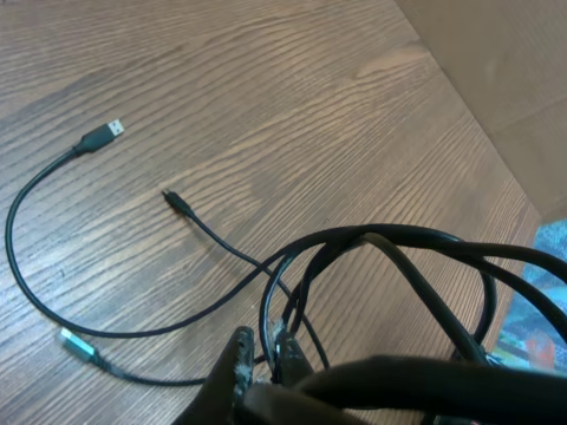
the spot at pixel column 216, row 84 distance from viewpoint: 420 millimetres.
farther from camera (the spot at pixel column 67, row 259 vs the spot at pixel column 138, row 54): The spot at pixel column 138, row 54.
further back: the spot at pixel column 51, row 136 or the spot at pixel column 516, row 324: The spot at pixel column 516, row 324.
the spot at pixel column 139, row 228 depth from viewpoint: 322 millimetres.
line length the spot at pixel column 72, row 156 to the spot at pixel column 516, row 324: 1020 millimetres.
camera depth of the spot at pixel column 72, row 156: 310 millimetres.
